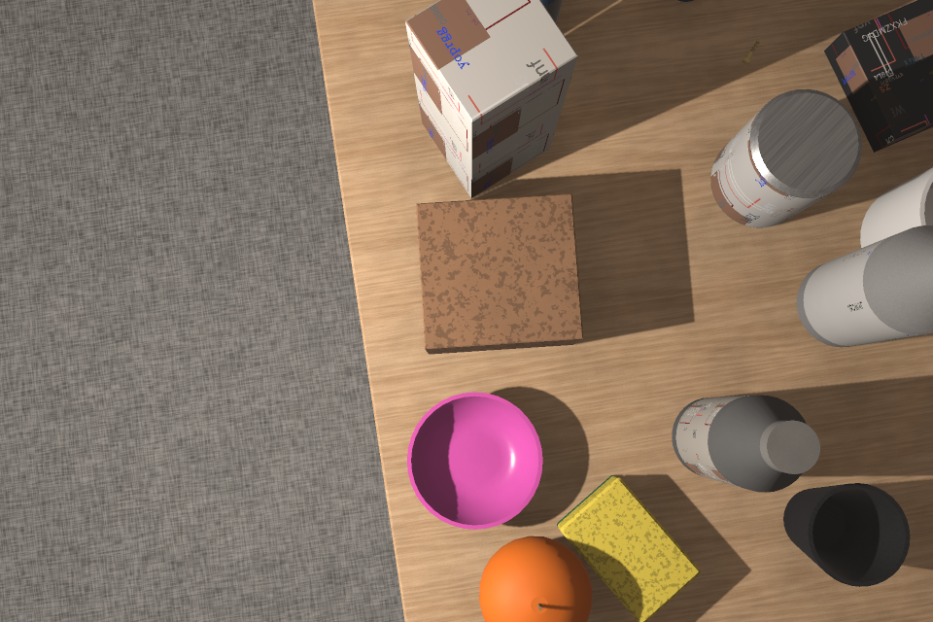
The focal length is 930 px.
Distance of the sponge at x=628, y=548 from the lens in inches? 26.2
Which is the more faraway one, the bottle at x=745, y=441 or the box at x=499, y=274? box
How long do you think the can at x=786, y=158 is in inches? 4.7
For a 9.4 inches opening, is the box at x=499, y=274 narrow enough? Write 1 for yes and 0 for no. 1
Tell me the width of the can at x=786, y=158 in the real world. Answer in inches. 2.7
For the log: distance between the sponge at x=628, y=548 and the can at x=786, y=158 in inches? 11.4
